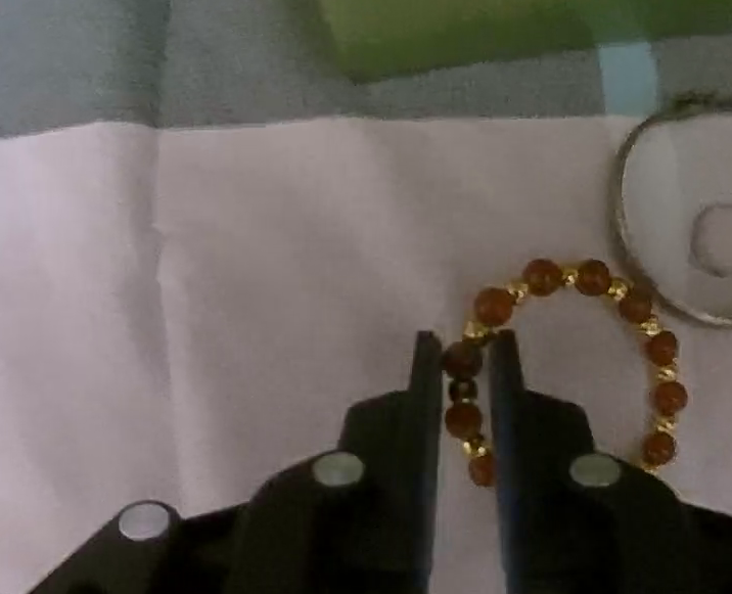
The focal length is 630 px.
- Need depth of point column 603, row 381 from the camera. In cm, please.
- Point column 603, row 381 appears at a camera distance of 13.8 centimeters.
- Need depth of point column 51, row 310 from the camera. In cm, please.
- Point column 51, row 310 appears at a camera distance of 15.3 centimeters.
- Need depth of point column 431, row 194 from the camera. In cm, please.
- Point column 431, row 194 appears at a camera distance of 14.6 centimeters.
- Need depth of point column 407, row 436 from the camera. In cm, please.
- Point column 407, row 436 appears at a camera distance of 9.4 centimeters.
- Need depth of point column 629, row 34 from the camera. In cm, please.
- Point column 629, row 34 appears at a camera distance of 13.9 centimeters.
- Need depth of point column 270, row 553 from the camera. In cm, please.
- Point column 270, row 553 appears at a camera distance of 7.1 centimeters.
